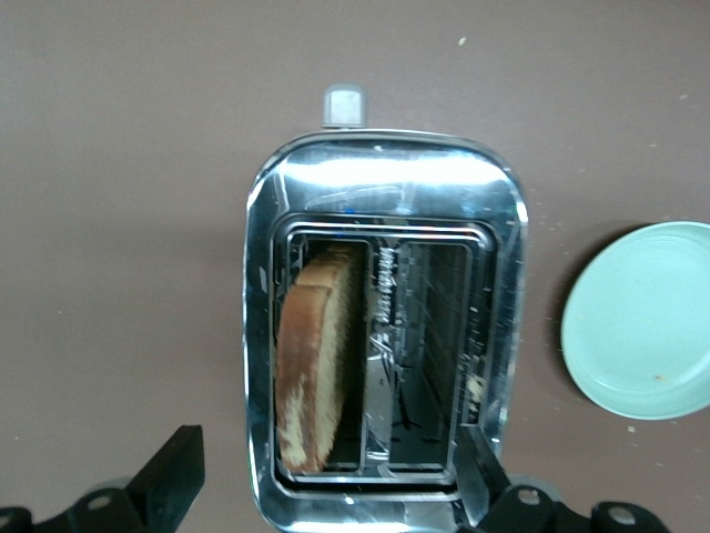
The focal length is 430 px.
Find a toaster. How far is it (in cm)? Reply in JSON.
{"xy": [378, 189], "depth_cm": 21.5}
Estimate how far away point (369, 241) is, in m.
0.22
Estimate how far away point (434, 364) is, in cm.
28.7
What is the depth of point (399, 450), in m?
0.26
